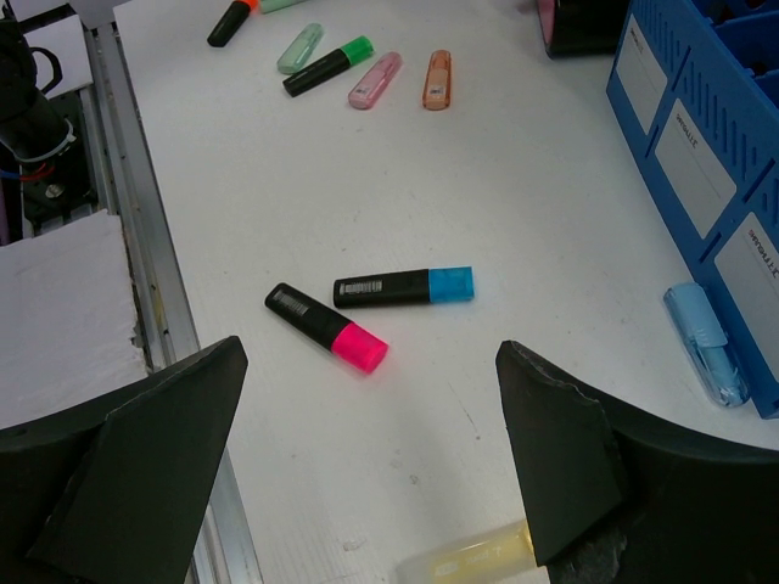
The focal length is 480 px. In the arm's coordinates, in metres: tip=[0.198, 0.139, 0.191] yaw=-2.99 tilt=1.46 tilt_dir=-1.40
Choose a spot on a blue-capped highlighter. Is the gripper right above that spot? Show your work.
Blue-capped highlighter: pixel (699, 327)
Going straight down, the gripper lands at: (412, 477)
Error right in the picture ≈ 0.190 m
Error up in the picture ≈ 0.086 m
Picture right, in the arm's axes = (cos(yaw), sin(yaw)) = (cos(-2.99), sin(-2.99)) = (-0.989, -0.151)
Picture up, in the arm's axes = (-sin(yaw), cos(yaw)) = (0.151, -0.989)
Move = error right × picture right + error up × picture up = 0.190 × (-0.989, -0.151) + 0.086 × (0.151, -0.989) = (-0.175, -0.114) m
New position = tip + move = (0.198, 0.139) + (-0.175, -0.114) = (0.023, 0.025) m
Length of the move = √((-0.175)² + (-0.114)²) = 0.209 m
Lined up (within 0.02 m)? 0.209 ≥ 0.02, so no
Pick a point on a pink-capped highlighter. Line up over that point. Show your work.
Pink-capped highlighter: pixel (371, 85)
Going straight down, the gripper lands at: (412, 477)
Error right in the picture ≈ -0.035 m
Error up in the picture ≈ 0.377 m
Picture right, in the arm's axes = (cos(yaw), sin(yaw)) = (cos(-2.99), sin(-2.99)) = (-0.989, -0.151)
Picture up, in the arm's axes = (-sin(yaw), cos(yaw)) = (0.151, -0.989)
Move = error right × picture right + error up × picture up = -0.035 × (-0.989, -0.151) + 0.377 × (0.151, -0.989) = (0.092, -0.368) m
New position = tip + move = (0.198, 0.139) + (0.092, -0.368) = (0.290, -0.229) m
Length of the move = √(0.092² + (-0.368)²) = 0.379 m
Lined up to begin with (within 0.02 m)? 0.379 ≥ 0.02, so no
